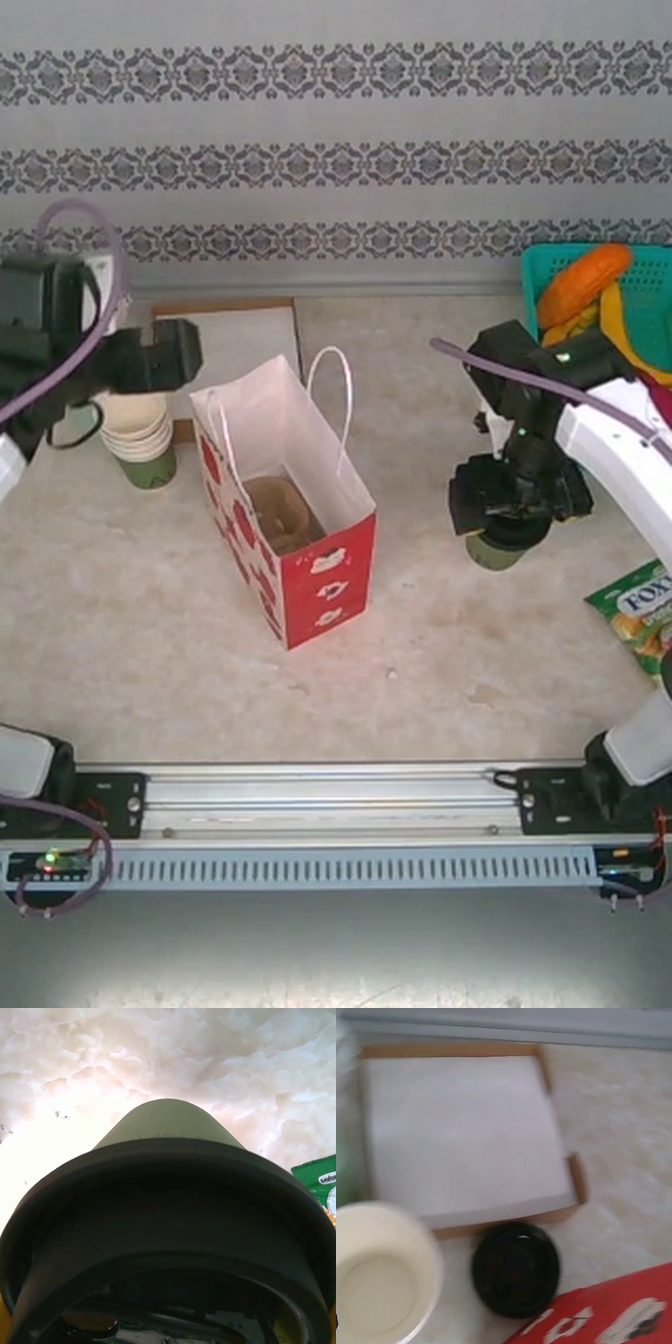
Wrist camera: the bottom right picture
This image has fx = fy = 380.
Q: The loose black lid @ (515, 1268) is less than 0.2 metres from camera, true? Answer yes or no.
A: No
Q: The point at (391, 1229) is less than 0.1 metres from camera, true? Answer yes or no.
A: No
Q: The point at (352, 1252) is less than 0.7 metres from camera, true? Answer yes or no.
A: Yes
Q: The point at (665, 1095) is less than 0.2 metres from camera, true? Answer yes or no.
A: No
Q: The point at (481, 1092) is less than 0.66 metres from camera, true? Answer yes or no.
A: Yes
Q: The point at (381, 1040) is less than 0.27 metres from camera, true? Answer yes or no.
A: No
